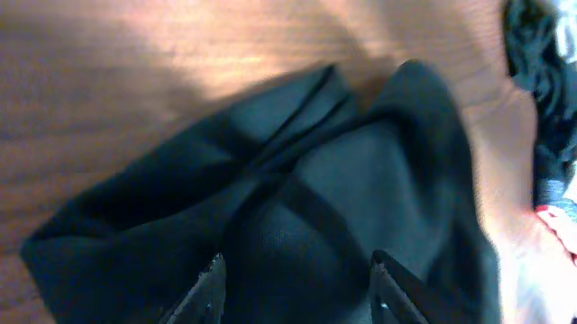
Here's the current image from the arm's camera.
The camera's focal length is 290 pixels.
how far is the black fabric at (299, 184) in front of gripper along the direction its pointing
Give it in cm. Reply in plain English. Projected onto the approach axis, the distance from the fingertips to the black fabric at (299, 184) comes to 5.1 cm.
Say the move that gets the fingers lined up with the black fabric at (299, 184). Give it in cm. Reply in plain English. For a straight-on approach to the black fabric at (299, 184), shift the end effector 0.5 cm to the right and 0.1 cm up.
